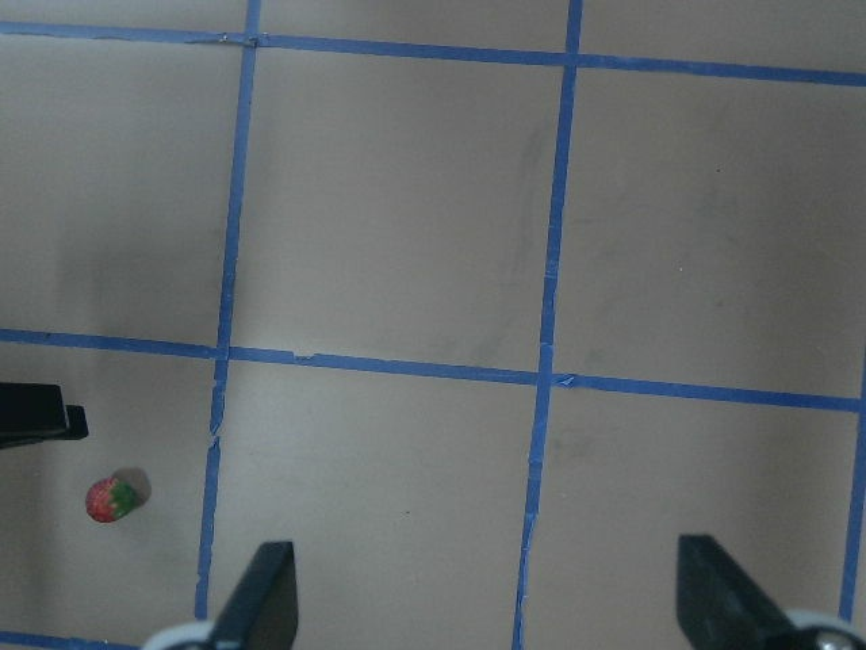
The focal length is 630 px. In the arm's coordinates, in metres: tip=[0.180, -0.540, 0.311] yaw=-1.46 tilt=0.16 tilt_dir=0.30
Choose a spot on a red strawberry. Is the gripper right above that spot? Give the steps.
Red strawberry: pixel (112, 500)
Going straight down, the gripper lands at: (470, 427)
Gap right in the picture ≈ -0.262 m
Gap up in the picture ≈ -0.044 m
Picture right, in the arm's axes = (cos(yaw), sin(yaw)) = (cos(-1.46), sin(-1.46)) = (0.111, -0.994)
Picture up, in the arm's axes = (-sin(yaw), cos(yaw)) = (0.994, 0.111)
Move = gap right · picture right + gap up · picture up = -0.262 · (0.111, -0.994) + (-0.044) · (0.994, 0.111) = (-0.073, 0.256) m
Goal = tip + move = (0.180, -0.540) + (-0.073, 0.256) = (0.107, -0.284) m
Distance to move = √((-0.073)² + 0.256²) = 0.266 m
Lined up (within 0.02 m)? 0.266 ≥ 0.02, so no
